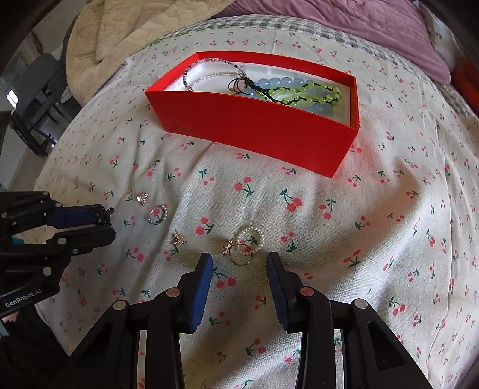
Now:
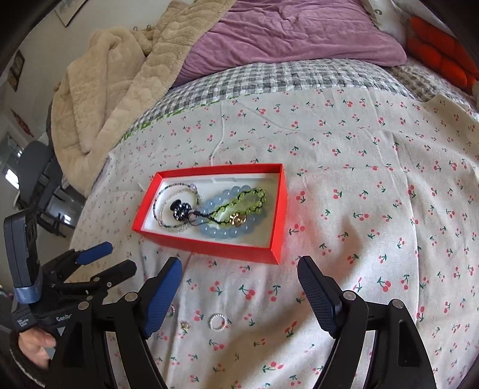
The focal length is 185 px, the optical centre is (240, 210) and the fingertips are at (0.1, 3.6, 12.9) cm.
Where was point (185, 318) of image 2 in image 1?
[181, 227]
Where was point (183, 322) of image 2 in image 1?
[176, 234]
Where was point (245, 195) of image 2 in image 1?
[312, 87]
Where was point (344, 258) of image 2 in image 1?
[402, 193]
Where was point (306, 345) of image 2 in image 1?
[367, 285]
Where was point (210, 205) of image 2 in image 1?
[264, 84]
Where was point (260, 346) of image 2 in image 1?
[304, 282]
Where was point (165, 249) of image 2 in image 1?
[174, 135]
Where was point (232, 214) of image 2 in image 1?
[294, 98]
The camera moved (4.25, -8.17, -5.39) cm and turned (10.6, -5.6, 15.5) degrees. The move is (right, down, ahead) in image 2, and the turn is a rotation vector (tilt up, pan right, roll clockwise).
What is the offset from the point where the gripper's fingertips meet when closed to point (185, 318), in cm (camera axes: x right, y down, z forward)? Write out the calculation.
Same point in image 1: (181, 227)
Lens distortion: too large to triangulate
Depth ≈ 18.8 cm
Right of the camera ≈ -6.7 cm
Down from the camera ≈ 13.0 cm
From the fingertips = (right, down, depth) - fingertips = (-6.7, 13.0, 18.8) - (0.1, 3.6, 12.9) = (-6.8, 9.4, 5.9) cm
Between the fingers? no
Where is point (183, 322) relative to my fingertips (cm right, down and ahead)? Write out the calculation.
Same point in image 1: (176, 234)
Lens distortion: too large to triangulate
Depth ≈ 18.5 cm
Right of the camera ≈ -6.9 cm
Down from the camera ≈ 13.5 cm
From the fingertips = (right, down, depth) - fingertips = (-6.9, 13.5, 18.5) - (0.1, 3.6, 12.9) = (-7.0, 9.9, 5.6) cm
Between the fingers? no
